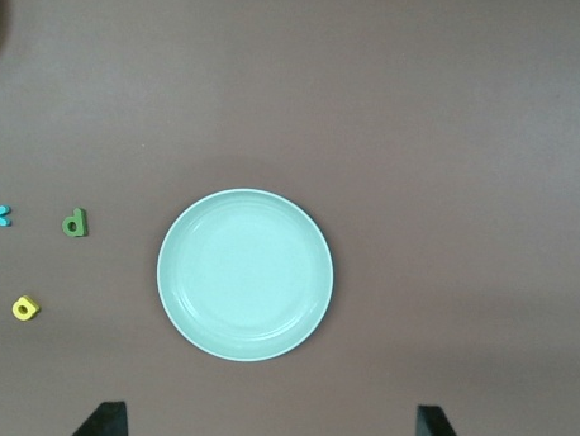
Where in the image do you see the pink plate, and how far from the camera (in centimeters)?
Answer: I can't tell, because I don't see any pink plate.
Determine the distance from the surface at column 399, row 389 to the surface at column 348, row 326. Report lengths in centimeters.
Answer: 10.1 cm.
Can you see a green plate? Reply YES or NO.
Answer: YES.
